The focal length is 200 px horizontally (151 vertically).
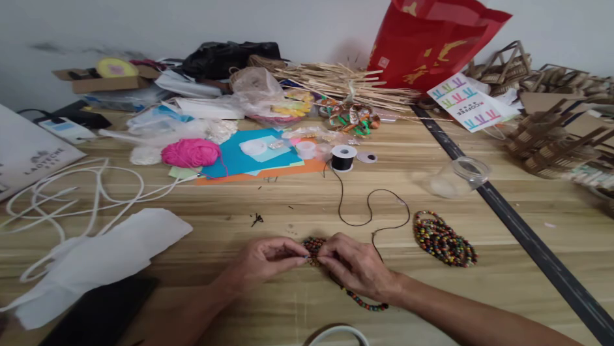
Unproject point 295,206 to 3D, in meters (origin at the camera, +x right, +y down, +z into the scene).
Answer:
(-0.020, 0.091, 0.428)

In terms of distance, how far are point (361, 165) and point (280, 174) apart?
20.9cm

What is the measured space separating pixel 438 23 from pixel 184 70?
2.545 feet

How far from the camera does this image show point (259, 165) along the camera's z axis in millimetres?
522

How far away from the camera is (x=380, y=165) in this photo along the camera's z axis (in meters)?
0.516

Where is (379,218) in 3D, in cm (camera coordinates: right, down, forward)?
(14.6, 12.1, 39.6)

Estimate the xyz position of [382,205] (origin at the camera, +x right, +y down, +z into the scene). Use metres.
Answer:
(0.162, 0.093, 0.418)

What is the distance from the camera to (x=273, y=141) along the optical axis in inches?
22.93

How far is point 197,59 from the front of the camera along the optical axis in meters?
0.606

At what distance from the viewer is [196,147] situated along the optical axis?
0.493 m

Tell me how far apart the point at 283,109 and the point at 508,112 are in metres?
0.849

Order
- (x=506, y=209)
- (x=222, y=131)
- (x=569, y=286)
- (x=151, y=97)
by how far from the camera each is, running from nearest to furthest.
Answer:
1. (x=569, y=286)
2. (x=506, y=209)
3. (x=222, y=131)
4. (x=151, y=97)

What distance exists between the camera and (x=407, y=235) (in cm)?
36.9

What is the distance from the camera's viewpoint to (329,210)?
0.416 m

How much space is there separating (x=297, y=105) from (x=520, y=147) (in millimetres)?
707

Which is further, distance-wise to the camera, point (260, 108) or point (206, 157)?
point (260, 108)

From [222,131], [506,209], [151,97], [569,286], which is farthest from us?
[151,97]

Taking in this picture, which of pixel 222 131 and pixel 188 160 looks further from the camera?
pixel 222 131

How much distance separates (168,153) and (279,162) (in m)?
0.238

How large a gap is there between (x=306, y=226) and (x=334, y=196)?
102 millimetres

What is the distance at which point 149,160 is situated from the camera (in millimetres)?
523

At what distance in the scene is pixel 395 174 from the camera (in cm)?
48.9

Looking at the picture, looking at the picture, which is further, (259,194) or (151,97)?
(151,97)
